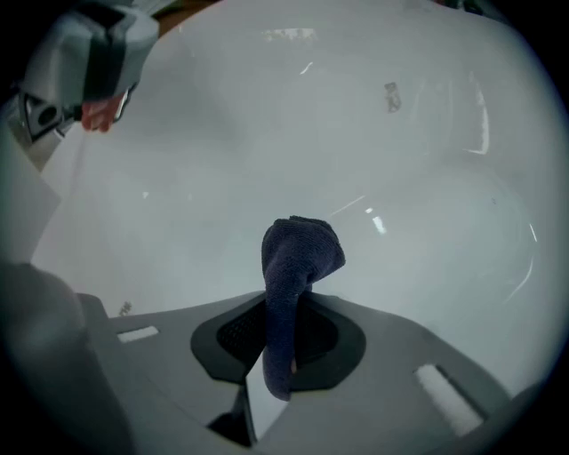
(1) More than 0.1 m between the camera and point [337, 294]?
Solution: Yes.
(2) How far is the cloth seen at [298, 259] to point [341, 283]? Use a full sentence.
Solution: Point [341, 283] lies at a distance from the cloth seen at [298, 259] of about 0.202 m.
(3) How far is point [366, 283] from where the picture was taken? Use a full sentence.
Solution: From the viewpoint of this photo, point [366, 283] is 0.217 m away.
(4) how about point [213, 326], is it farther than 0.12 m from the camera
Solution: No.
(5) Say whether point [341, 283] sits closer to the lens than the cloth seen at [298, 259] does.
Solution: No.
(6) Find the distance between point [268, 334] and the camera. Use a full sentence.
Solution: The scene depth at point [268, 334] is 0.085 m.
